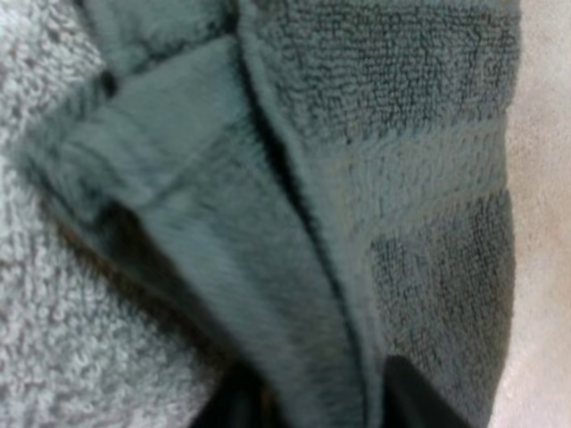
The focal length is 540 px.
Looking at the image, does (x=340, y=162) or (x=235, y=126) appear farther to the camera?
(x=340, y=162)

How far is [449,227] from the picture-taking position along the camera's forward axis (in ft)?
0.45

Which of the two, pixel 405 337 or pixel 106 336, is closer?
pixel 106 336

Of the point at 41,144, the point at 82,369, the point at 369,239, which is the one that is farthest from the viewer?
the point at 369,239

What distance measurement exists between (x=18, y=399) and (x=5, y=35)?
0.06 m

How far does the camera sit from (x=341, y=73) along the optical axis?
0.338 feet

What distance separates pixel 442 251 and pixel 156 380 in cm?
7.6

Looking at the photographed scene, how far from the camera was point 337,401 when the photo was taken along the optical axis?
8.5 centimetres

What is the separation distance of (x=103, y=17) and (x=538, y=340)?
27.4cm

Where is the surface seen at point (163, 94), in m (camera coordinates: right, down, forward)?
(-0.019, -0.019, 0.078)

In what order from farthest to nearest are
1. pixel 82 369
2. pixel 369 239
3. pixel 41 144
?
1. pixel 369 239
2. pixel 82 369
3. pixel 41 144

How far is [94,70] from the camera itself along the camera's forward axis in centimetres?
7.8

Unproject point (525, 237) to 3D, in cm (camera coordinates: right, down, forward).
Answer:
(10.0, 0.6, 23.9)

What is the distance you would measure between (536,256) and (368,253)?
175 mm

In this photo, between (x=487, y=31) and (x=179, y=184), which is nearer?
(x=179, y=184)

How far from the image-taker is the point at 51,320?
80mm

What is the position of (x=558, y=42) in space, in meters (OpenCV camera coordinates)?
(0.111, -0.078, 0.234)

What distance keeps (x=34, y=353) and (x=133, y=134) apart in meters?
0.04

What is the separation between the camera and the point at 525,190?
0.767 feet

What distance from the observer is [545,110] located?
0.24 meters

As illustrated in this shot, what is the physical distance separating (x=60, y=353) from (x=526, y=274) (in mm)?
212

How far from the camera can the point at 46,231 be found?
7.6cm

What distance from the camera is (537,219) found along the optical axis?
252 millimetres
